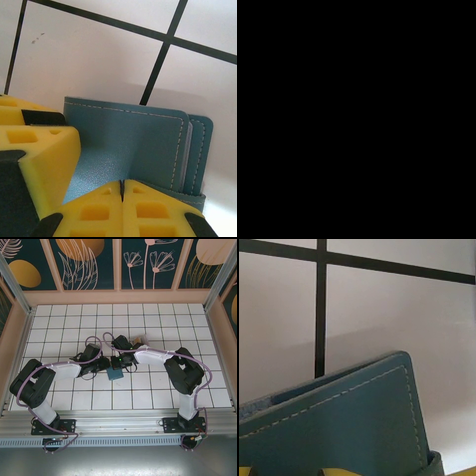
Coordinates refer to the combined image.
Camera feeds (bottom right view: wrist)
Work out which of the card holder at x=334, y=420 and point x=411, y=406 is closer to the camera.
The card holder at x=334, y=420, I think.
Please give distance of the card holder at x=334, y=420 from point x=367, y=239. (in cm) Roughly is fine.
About 6 cm.
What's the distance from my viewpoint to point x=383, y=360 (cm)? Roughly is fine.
13 cm, roughly.
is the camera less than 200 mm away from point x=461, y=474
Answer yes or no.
Yes.
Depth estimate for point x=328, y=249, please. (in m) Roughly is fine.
Depth: 0.13 m.
